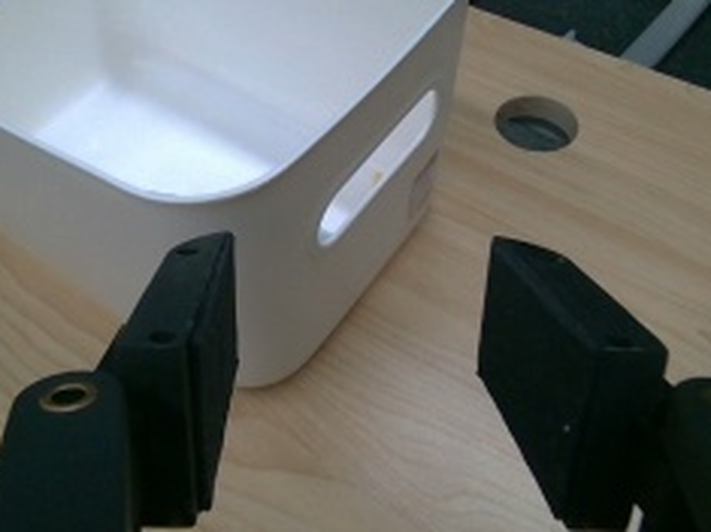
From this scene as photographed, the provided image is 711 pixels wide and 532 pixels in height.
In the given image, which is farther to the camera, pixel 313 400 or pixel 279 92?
pixel 279 92

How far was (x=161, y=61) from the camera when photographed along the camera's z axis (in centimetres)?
42.8

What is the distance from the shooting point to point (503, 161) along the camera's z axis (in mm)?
392

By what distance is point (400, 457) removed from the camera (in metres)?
0.290

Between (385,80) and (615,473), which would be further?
(385,80)

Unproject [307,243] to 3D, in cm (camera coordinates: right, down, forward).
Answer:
(-1.7, -0.8, 22.9)

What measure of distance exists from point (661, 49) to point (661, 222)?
3.880ft

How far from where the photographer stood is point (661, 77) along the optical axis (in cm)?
43.2

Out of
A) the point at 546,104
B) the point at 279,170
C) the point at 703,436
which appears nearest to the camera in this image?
the point at 703,436

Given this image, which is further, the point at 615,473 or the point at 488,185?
the point at 488,185

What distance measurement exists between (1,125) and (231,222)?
0.274 feet

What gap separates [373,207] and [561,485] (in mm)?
197

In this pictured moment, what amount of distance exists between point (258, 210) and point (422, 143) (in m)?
0.112

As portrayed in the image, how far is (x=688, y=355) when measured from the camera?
12.56 inches

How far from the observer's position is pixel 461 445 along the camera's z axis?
0.963ft

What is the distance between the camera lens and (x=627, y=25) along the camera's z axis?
1.450 metres

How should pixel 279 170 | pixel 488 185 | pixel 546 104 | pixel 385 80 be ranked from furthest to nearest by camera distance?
pixel 546 104 → pixel 488 185 → pixel 385 80 → pixel 279 170

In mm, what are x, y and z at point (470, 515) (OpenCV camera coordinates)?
(47, 104, 277)

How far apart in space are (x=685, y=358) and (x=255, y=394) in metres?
0.202

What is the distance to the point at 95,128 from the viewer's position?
0.405m

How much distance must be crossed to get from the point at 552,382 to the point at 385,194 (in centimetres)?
19.9

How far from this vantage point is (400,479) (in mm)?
285

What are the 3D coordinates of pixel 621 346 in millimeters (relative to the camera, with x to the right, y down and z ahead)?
(29, 9, 73)
